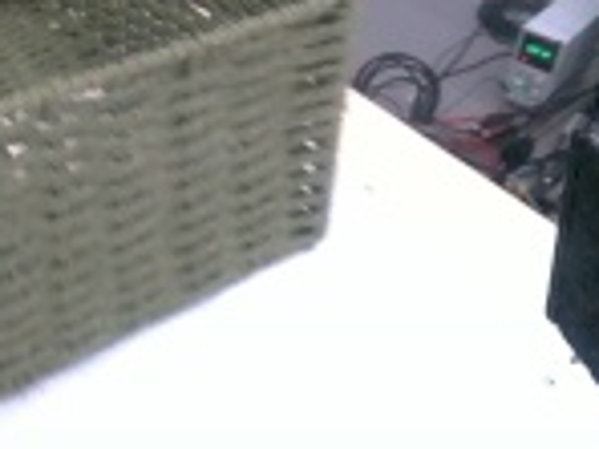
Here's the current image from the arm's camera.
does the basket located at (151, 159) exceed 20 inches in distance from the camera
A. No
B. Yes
A

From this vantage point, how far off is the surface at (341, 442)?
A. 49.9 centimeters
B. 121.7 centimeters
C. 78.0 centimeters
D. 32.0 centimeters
D

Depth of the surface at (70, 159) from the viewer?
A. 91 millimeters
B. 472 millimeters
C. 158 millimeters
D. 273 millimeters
D

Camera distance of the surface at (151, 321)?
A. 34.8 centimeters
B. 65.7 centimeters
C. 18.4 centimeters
A

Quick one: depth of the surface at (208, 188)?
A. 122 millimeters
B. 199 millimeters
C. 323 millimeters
C

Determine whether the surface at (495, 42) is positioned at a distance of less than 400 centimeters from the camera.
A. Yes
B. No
A

